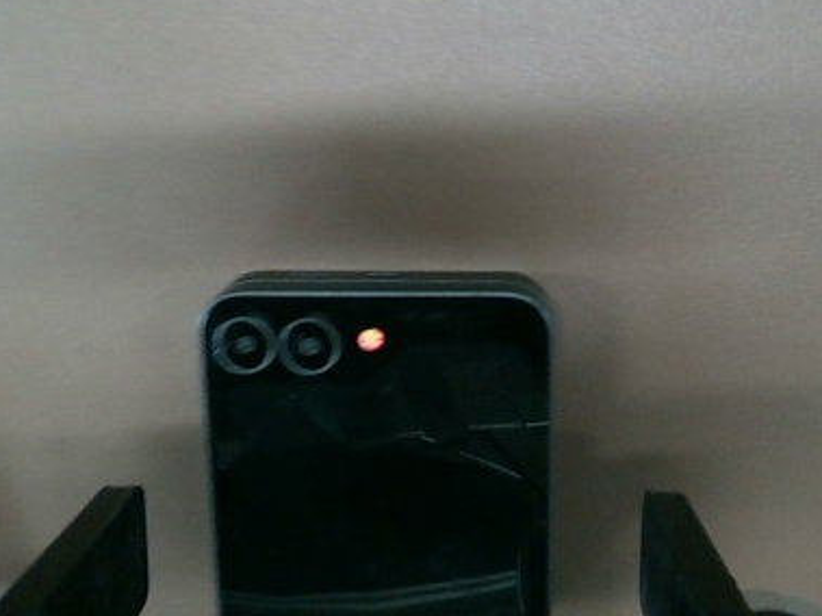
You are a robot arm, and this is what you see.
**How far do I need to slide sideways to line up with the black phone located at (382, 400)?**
0.3 cm left.

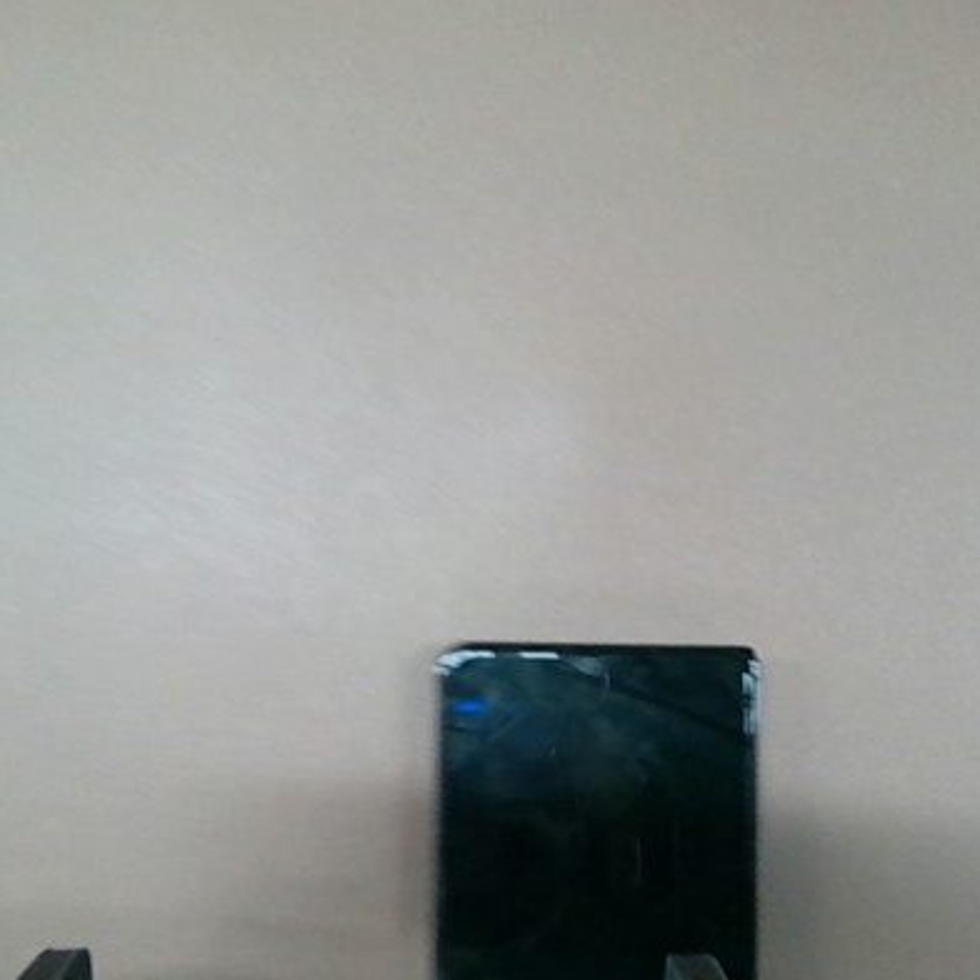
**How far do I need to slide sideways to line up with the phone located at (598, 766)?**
4.3 cm right.

